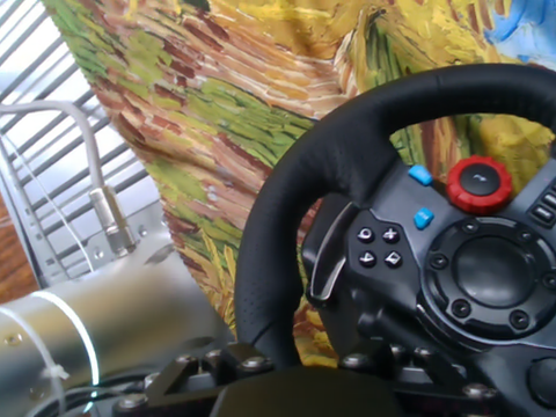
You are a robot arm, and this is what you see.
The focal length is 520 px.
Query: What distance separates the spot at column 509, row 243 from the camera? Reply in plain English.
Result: The spot at column 509, row 243 has a depth from the camera of 269 millimetres.
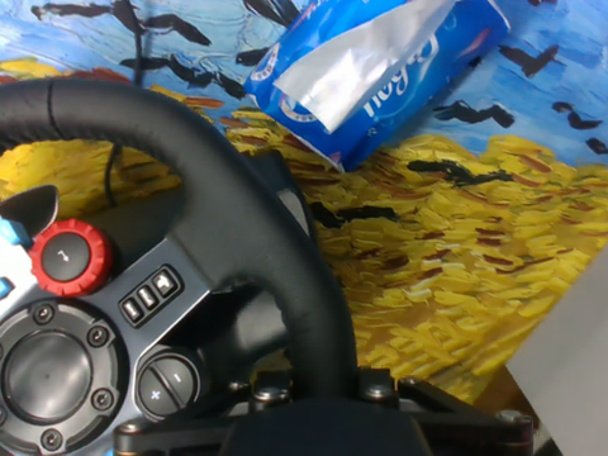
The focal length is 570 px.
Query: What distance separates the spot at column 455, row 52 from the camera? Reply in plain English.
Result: The spot at column 455, row 52 has a depth from the camera of 344 millimetres.
